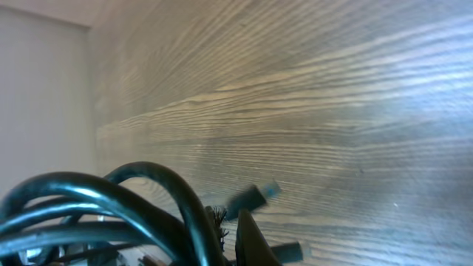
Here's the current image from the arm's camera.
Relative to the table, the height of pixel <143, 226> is 20 cm.
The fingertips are 17 cm off the table.
